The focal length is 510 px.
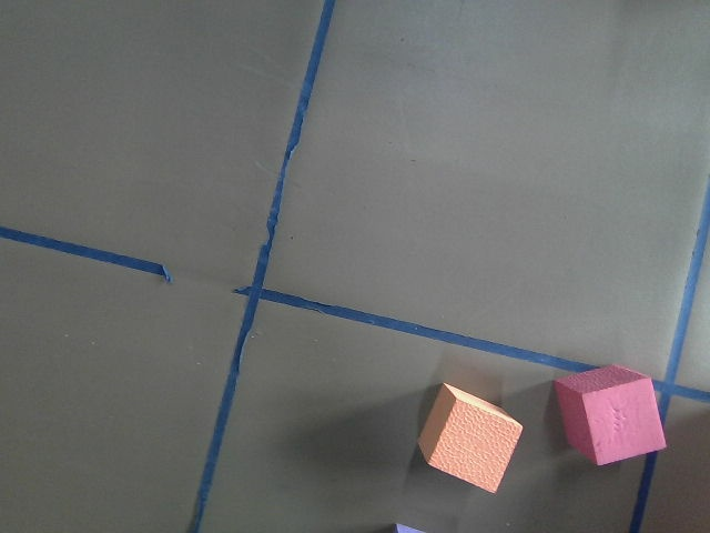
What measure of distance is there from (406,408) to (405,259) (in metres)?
0.139

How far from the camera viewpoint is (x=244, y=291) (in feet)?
1.571

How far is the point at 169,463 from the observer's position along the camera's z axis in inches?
18.66

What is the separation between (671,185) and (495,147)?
172mm

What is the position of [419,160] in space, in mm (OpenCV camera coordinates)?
(60, -99, 484)

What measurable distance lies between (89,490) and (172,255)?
0.229m

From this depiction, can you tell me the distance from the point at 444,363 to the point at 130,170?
13.59 inches

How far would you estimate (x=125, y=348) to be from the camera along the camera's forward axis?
0.476 meters

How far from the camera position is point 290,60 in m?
0.485

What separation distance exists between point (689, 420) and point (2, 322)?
0.650 meters

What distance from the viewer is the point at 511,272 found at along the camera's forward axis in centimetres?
48.3

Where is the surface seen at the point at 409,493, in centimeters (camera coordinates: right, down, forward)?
(5.0, 21.2, 47.6)

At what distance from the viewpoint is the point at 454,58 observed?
487 millimetres

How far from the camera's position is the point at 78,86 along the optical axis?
48.2cm

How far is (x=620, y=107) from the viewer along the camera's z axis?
48.8 cm

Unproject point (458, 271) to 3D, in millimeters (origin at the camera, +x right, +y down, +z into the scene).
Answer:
(96, 6, 482)

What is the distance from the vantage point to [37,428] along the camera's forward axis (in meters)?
0.474

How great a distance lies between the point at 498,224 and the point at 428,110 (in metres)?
0.127
